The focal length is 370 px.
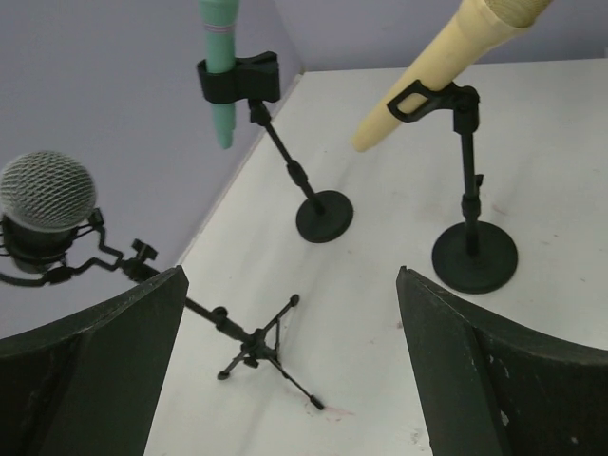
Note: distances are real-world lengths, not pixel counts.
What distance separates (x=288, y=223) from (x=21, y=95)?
0.453 m

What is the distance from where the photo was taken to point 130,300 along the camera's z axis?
0.107 meters

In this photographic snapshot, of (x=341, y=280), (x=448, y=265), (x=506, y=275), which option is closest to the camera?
(x=506, y=275)

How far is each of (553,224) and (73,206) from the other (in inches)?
22.65

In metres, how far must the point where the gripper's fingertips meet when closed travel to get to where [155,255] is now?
0.253

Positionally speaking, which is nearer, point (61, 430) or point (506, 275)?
point (61, 430)

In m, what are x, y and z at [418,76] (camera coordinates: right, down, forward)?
(0.093, -0.130, 0.308)

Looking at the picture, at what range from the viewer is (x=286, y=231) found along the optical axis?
2.336 feet

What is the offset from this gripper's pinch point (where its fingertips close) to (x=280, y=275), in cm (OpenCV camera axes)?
(-3.9, 5.8, 51.0)

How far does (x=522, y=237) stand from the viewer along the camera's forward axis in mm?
529

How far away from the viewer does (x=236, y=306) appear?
0.662 meters

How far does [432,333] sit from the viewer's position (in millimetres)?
110

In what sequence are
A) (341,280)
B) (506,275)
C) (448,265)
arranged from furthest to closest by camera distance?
(341,280) > (448,265) > (506,275)

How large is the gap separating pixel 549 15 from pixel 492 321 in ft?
2.644

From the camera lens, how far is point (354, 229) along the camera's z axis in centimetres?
65.1

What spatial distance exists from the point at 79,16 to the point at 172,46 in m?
0.164

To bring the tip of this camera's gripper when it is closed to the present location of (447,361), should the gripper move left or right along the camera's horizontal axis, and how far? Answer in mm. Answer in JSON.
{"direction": "right", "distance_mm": 44}

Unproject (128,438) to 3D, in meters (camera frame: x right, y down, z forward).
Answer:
(-0.050, 0.058, 0.104)

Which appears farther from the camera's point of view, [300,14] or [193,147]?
[300,14]

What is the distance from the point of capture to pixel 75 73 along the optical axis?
567 mm

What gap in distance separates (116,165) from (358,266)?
45.3cm

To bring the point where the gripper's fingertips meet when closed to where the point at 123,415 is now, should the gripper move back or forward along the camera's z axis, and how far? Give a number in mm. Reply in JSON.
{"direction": "back", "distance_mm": 48}

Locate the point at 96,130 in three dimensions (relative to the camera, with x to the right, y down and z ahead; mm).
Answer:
(-347, -168, 608)

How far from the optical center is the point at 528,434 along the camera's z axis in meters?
0.066

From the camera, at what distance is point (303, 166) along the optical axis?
79.0cm

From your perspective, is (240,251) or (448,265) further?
(240,251)

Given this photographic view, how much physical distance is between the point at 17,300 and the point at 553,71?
38.51 inches
